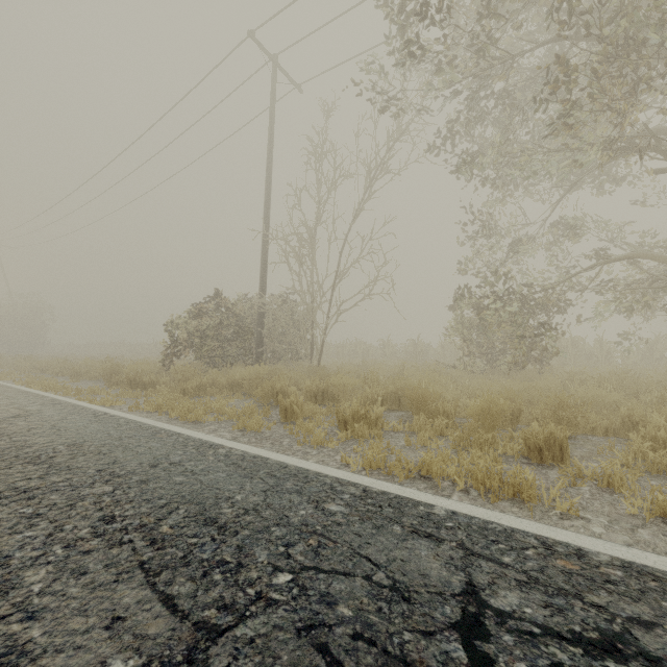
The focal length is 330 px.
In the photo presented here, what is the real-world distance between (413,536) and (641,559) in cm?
96

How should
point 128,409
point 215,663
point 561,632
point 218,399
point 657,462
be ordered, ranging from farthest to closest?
point 218,399
point 128,409
point 657,462
point 561,632
point 215,663

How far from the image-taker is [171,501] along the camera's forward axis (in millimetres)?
1824

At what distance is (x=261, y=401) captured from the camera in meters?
6.58

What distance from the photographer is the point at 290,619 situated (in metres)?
1.03

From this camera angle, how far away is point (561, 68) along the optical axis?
4762mm

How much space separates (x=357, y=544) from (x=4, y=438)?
349 cm

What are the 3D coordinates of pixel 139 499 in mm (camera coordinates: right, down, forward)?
(-1072, 917, 1839)

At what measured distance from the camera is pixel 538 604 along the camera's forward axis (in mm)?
1122

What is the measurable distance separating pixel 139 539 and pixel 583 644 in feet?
5.37

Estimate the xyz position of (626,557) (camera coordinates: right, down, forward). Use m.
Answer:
(1.27, 0.97, 1.45)

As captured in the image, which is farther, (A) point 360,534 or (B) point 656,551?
(B) point 656,551

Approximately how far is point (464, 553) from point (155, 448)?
8.32 ft

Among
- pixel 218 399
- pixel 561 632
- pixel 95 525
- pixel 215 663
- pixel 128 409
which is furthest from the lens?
pixel 218 399

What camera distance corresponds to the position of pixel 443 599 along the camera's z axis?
1.13 m

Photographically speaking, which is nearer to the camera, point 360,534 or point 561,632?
point 561,632

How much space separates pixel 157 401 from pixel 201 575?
5.01 m

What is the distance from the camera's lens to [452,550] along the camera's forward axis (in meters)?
1.44

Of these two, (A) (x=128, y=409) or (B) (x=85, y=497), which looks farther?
(A) (x=128, y=409)

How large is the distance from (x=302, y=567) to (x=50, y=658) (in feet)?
2.45

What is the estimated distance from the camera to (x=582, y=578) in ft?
4.19

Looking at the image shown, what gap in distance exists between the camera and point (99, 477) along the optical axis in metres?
2.14
